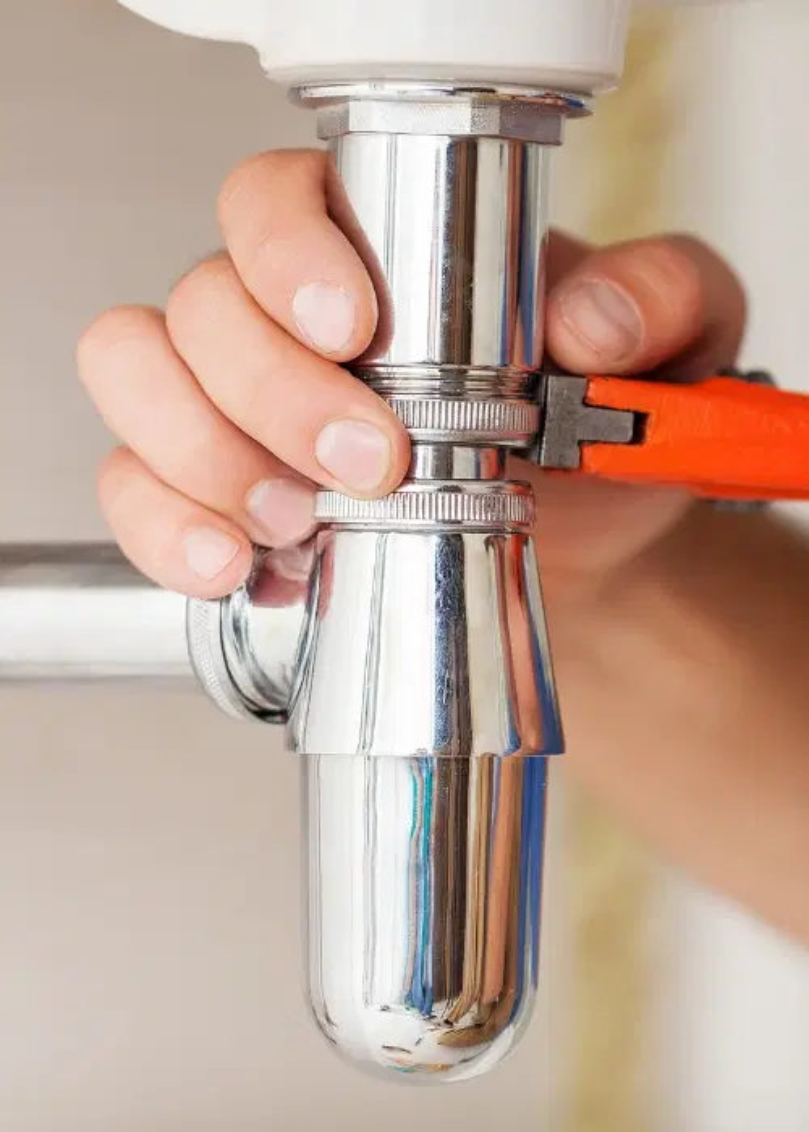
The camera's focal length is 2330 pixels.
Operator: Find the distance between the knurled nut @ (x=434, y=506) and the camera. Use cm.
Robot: 41.7 cm.
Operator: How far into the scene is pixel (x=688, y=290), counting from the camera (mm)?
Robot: 531 mm.
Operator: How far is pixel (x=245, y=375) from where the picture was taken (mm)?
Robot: 475 mm.
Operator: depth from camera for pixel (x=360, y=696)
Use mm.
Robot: 411 mm.
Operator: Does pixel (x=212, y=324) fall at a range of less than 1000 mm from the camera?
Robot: Yes.
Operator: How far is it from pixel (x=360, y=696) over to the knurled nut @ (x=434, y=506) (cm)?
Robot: 3.6 cm.
